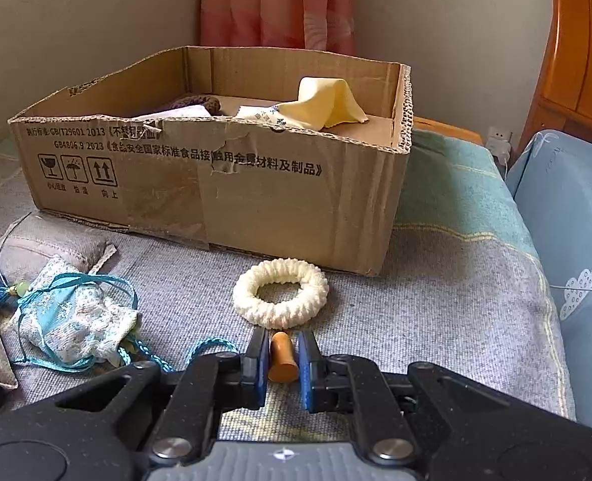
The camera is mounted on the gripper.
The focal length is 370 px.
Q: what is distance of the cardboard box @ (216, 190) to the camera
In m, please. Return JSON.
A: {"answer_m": 0.186}
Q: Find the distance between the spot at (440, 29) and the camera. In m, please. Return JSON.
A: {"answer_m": 0.976}
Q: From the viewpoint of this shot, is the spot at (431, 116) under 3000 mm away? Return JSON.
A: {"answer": true}
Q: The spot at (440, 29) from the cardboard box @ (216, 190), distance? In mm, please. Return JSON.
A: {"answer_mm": 1130}
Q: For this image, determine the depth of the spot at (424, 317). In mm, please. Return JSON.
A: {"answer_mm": 184}
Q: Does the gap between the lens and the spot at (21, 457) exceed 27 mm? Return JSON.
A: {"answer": true}
